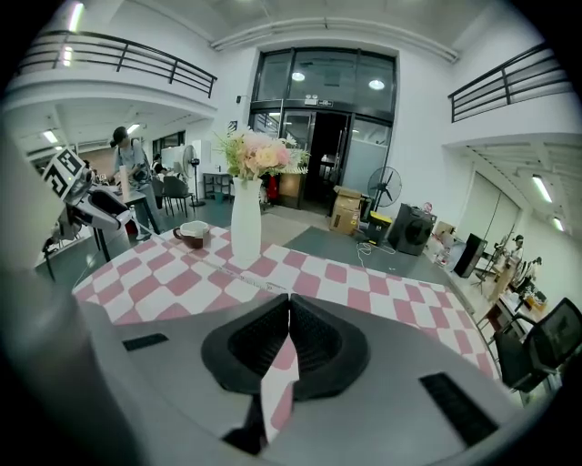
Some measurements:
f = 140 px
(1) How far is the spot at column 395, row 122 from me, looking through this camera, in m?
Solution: 1.904
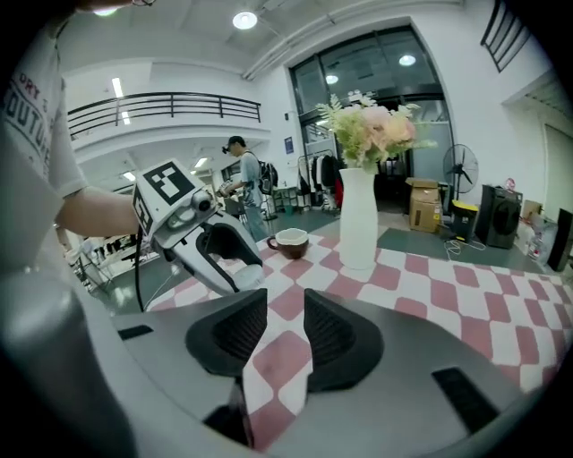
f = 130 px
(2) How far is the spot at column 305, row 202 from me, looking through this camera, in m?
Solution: 3.561
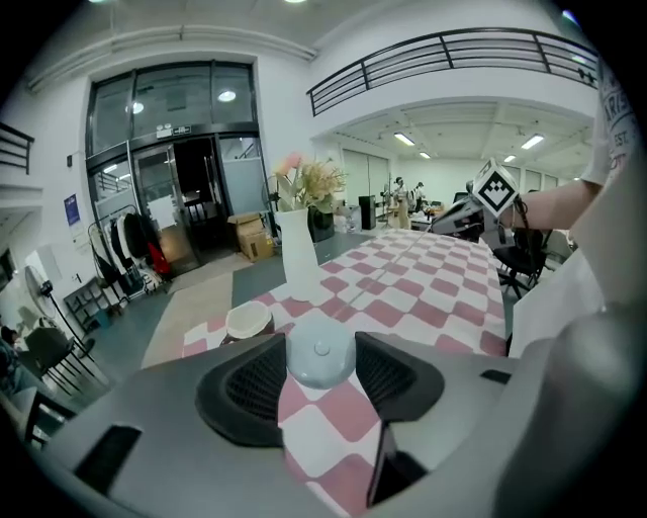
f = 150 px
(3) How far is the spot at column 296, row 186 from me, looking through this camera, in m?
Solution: 0.274
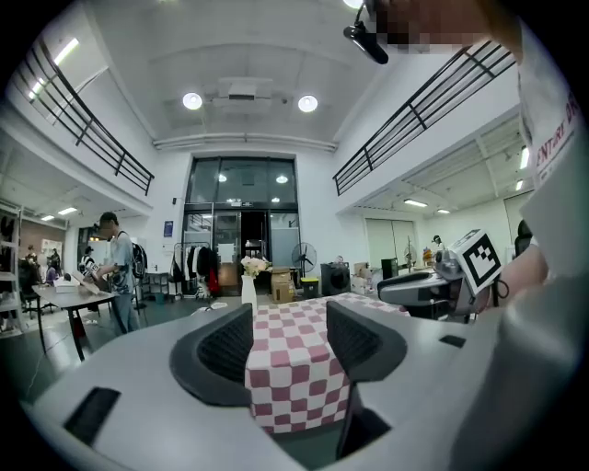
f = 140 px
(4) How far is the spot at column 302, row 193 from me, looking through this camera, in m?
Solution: 3.820
